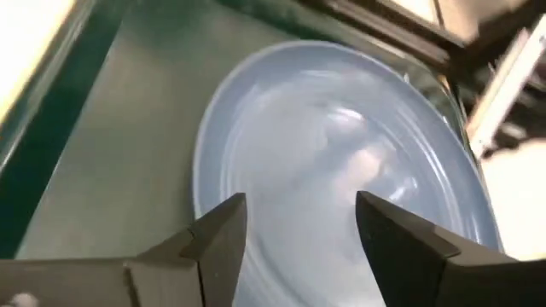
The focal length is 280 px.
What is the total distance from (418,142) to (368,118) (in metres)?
0.054

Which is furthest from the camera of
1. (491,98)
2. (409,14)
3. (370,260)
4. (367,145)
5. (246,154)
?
(409,14)

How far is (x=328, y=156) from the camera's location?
0.219 meters

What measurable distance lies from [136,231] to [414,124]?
0.805ft

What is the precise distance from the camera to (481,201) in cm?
24.6

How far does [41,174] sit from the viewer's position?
13.9cm

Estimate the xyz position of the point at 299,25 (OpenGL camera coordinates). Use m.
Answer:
(0.024, 0.129, -0.271)

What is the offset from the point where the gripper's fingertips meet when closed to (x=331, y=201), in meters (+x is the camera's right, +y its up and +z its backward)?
(0.031, -0.015, -0.094)

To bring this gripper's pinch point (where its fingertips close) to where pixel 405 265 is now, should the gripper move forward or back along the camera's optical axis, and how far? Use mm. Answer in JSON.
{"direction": "back", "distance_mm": 37}

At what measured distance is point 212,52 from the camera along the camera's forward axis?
227mm

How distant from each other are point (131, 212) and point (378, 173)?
18.8 centimetres

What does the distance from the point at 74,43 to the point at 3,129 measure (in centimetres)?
6.3

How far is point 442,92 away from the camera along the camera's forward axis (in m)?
0.326

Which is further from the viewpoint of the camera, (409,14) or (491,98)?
(409,14)

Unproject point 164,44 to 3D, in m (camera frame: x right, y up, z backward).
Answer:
(-0.085, 0.085, -0.210)

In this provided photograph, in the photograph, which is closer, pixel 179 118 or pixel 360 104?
pixel 179 118

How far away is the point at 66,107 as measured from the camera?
0.154 m

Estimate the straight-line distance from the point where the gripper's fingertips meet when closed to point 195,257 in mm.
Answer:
57

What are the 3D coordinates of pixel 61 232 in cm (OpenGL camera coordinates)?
(-10.8, -3.9, -13.8)

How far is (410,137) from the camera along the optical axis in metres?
0.258

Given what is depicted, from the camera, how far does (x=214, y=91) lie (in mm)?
212

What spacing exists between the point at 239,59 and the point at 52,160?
0.498 ft

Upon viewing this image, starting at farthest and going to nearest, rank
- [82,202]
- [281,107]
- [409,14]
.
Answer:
[409,14] > [281,107] > [82,202]

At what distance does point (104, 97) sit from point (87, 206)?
7.0 centimetres

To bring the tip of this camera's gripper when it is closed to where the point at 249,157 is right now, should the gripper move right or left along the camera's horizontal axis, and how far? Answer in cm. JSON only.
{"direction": "left", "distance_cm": 2.8}

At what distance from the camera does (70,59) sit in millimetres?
158

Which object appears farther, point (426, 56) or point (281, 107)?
point (426, 56)
